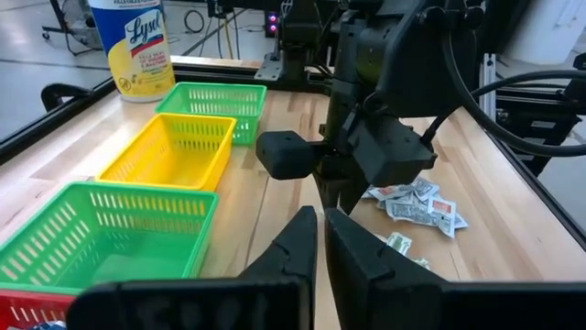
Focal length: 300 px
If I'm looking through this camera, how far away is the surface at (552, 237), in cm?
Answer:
33.5
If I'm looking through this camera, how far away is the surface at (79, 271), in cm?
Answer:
27.4
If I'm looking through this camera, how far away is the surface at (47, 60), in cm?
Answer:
316.8
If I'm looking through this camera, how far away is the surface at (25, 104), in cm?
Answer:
237.0
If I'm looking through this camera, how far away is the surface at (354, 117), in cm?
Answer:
25.6
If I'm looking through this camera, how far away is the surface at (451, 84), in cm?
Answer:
18.8
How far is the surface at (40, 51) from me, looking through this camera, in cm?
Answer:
336.4
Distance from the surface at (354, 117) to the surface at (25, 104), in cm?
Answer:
311.2
